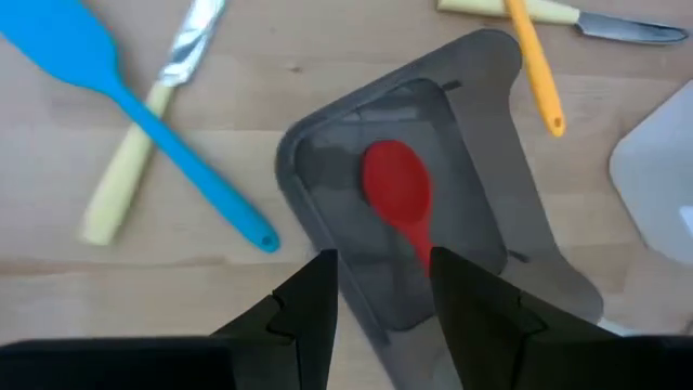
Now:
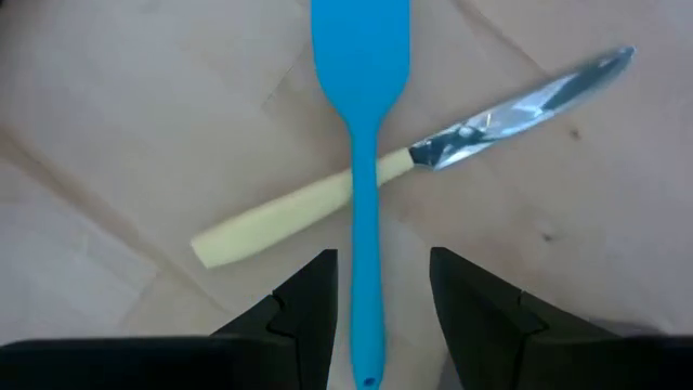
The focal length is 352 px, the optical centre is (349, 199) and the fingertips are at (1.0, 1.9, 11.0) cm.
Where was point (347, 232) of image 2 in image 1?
[171, 161]
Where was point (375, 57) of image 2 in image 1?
[69, 38]
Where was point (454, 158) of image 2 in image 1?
[191, 64]
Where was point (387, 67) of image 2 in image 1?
[82, 39]
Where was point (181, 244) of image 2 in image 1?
[76, 244]
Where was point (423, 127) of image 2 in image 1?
[157, 59]
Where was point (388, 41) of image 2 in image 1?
[67, 23]
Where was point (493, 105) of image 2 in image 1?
[183, 19]
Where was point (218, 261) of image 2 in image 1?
[106, 235]
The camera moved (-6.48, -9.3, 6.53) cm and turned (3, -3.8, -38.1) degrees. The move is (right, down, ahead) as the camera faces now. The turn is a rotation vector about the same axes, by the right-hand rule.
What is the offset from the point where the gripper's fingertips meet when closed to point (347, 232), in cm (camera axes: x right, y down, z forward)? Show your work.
Match in image 1: (171, 161)
Lens distortion: small
With the camera's turn undone = (171, 161) rotated by (-3, 3.8, 38.1) degrees = (252, 89)
Disparity in y = 89 - 232 = -143 px
Pixels from centre = 89 - 199 = -110 px
Depth = (focal length * move down - pixels from centre * move ahead) / disparity = (352 * (-9.3) - (-110) * 6.53) / (-143) = (-3273.6 - (-718.3)) / (-143) = -2555.3 / (-143) = 17.9 cm
Right of the camera = (x - centre x) * depth / focal length = (347 - 349) * 17.9 / 352 = -0.1 cm
Down from the camera = (y - centre y) * depth / focal length = (232 - 199) * 17.9 / 352 = 1.7 cm
Offset = (right, down, depth) - fingertips = (-0.1, 1.7, 17.9) - (1.0, 1.9, 11.0) = (-1.1, -0.2, 6.9) cm
Between the fingers? no
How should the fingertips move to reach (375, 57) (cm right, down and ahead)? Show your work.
Match in image 1: (69, 38)
Lens distortion: small
With the camera's turn undone = (69, 38) rotated by (-3, 3.8, 38.1) degrees = (251, -57)
Disparity in x = 251 - 375 = -124 px
Pixels from centre = 251 - 349 = -98 px
Depth = (focal length * move right - pixels from centre * move ahead) / disparity = (352 * (-6.48) - (-98) * 6.53) / (-124) = (-2280.96 - (-639.94)) / (-124) = -1641.02 / (-124) = 13.2 cm
Right of the camera = (x - centre x) * depth / focal length = (375 - 349) * 13.2 / 352 = 1.0 cm
Down from the camera = (y - centre y) * depth / focal length = (57 - 199) * 13.2 / 352 = -5.3 cm
Offset = (right, down, depth) - fingertips = (1.0, -5.3, 13.2) - (1.0, 1.9, 11.0) = (0.0, -7.2, 2.2) cm
Between the fingers? no
